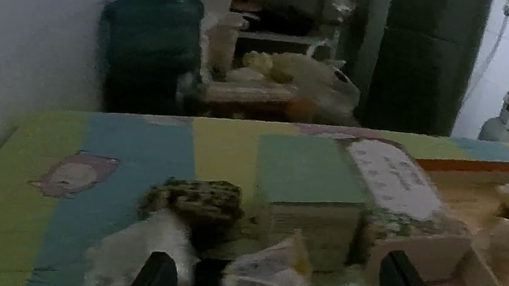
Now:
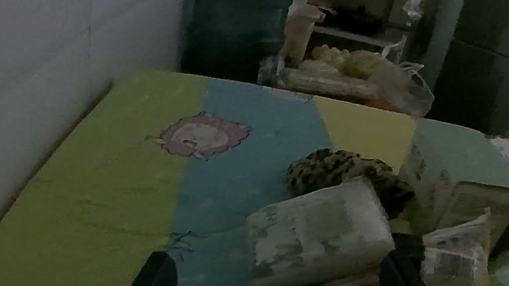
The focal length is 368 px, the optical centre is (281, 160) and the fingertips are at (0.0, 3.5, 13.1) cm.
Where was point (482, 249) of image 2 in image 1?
[294, 273]
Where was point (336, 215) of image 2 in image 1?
[137, 248]
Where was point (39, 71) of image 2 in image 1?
out of view
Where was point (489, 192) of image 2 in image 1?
[311, 209]
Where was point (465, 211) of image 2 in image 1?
[290, 230]
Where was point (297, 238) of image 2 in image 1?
[109, 271]
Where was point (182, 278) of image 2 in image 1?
out of view
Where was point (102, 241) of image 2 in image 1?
out of view
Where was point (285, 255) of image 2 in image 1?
out of view
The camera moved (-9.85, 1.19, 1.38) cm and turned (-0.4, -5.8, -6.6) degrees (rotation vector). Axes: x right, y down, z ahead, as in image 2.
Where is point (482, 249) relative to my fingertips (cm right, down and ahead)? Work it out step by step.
In image 1: (294, 273)
Lens distortion: too large to triangulate
Depth ≈ 18.8 cm
Right of the camera ≈ 11.7 cm
Down from the camera ≈ 5.3 cm
From the fingertips = (right, down, depth) - fingertips = (11.7, 5.3, 18.8) - (0.0, 3.5, 13.1) = (11.7, 1.8, 5.7) cm
Between the fingers? no
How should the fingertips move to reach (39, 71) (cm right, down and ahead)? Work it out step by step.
In image 1: out of view, so can't triangulate
Depth ≈ 24.5 cm
Right of the camera ≈ -19.7 cm
Down from the camera ≈ -7.2 cm
From the fingertips = (right, down, depth) - fingertips = (-19.7, -7.2, 24.5) - (0.0, 3.5, 13.1) = (-19.7, -10.7, 11.4) cm
Between the fingers? no
